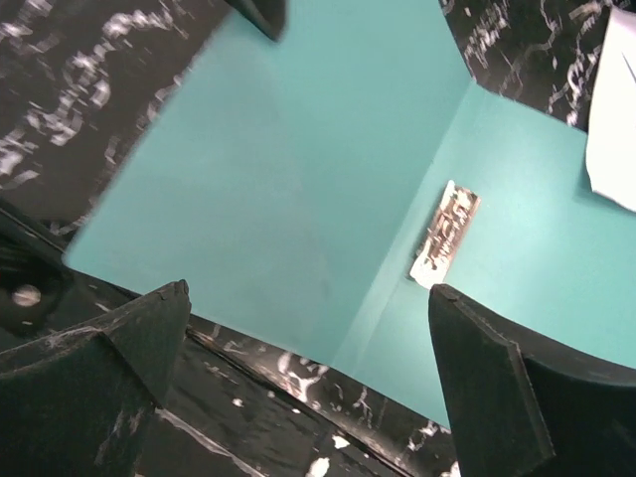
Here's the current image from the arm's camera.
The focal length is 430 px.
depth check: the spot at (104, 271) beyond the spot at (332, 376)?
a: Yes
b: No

b

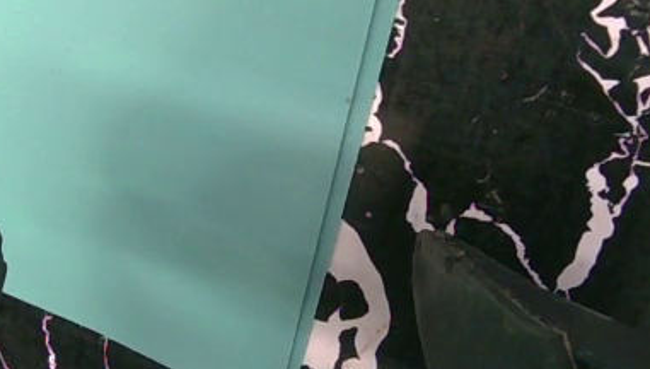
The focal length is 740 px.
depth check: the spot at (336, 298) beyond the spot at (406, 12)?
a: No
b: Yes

b

